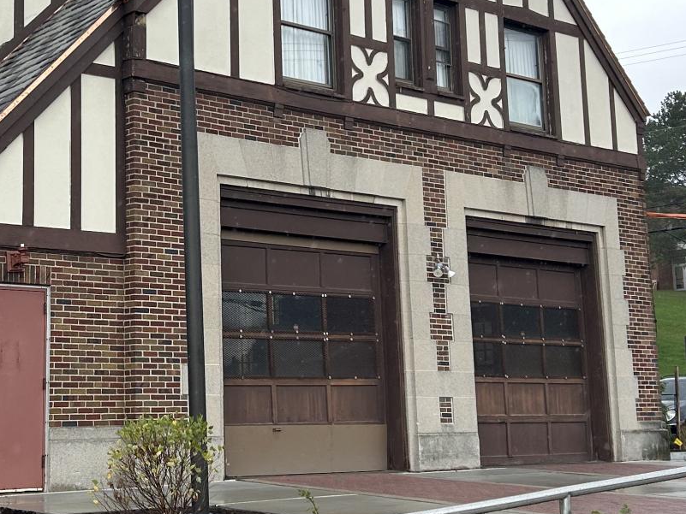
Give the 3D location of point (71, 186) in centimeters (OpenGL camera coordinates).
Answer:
(-313, 82, -1365)

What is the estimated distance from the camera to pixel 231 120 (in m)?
15.2

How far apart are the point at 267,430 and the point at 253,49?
4.92 meters

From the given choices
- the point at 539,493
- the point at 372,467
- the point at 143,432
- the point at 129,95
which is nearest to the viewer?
the point at 539,493

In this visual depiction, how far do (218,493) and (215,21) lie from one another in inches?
231

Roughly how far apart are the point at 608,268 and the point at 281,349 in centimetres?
687

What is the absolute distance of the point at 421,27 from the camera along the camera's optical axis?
17.9 metres

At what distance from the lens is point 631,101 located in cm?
2160

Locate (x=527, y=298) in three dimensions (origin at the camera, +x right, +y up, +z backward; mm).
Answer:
(2826, -614, -19513)

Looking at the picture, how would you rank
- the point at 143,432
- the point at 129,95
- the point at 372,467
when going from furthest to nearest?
the point at 372,467 → the point at 129,95 → the point at 143,432

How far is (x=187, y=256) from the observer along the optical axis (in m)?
10.0

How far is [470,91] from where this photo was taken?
61.1 feet

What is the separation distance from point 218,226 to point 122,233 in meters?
1.29

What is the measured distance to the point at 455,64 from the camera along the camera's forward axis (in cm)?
1853

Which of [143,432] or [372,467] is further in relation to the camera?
[372,467]

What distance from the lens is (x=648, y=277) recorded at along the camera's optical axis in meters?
21.3

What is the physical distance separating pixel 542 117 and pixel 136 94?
8105 millimetres

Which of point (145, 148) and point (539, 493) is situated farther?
point (145, 148)

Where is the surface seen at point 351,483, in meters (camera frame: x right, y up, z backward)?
(0.07, -2.68, -14.71)

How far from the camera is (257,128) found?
15.5 metres

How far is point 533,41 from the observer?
20.1 metres

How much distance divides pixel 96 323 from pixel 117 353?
18.1 inches

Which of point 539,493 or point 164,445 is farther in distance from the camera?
point 164,445
